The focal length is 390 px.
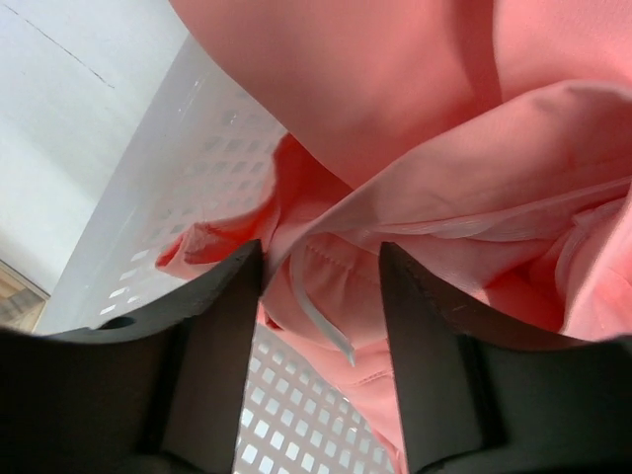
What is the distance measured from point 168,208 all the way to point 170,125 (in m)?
0.05

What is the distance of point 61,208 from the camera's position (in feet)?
0.85

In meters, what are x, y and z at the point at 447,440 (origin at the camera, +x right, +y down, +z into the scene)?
(0.026, 0.041, 0.078)

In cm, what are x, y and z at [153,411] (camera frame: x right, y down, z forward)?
(-2.9, 3.0, 6.6)

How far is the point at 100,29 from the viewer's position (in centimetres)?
22.3

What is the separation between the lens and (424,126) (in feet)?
0.42

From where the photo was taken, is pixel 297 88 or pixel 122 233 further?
pixel 122 233

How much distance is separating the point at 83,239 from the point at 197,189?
98 millimetres

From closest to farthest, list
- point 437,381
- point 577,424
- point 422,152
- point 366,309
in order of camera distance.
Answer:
point 577,424
point 437,381
point 422,152
point 366,309

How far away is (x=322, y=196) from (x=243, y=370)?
7.5 centimetres

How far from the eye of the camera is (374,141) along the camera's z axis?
134mm

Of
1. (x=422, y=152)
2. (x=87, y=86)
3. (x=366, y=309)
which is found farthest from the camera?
(x=87, y=86)

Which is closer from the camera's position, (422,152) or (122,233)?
(422,152)

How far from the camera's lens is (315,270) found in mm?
164

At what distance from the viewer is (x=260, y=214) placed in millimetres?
159

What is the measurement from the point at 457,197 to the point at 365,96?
0.148 feet

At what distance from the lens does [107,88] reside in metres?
0.23

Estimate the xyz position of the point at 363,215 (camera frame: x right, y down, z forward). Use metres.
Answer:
(0.016, -0.009, 0.142)

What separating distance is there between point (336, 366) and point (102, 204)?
7.15 inches

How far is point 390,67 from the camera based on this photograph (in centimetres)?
11.5

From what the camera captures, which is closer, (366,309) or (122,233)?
(366,309)

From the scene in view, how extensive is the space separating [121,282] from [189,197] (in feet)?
0.28

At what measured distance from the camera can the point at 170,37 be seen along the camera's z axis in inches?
8.55
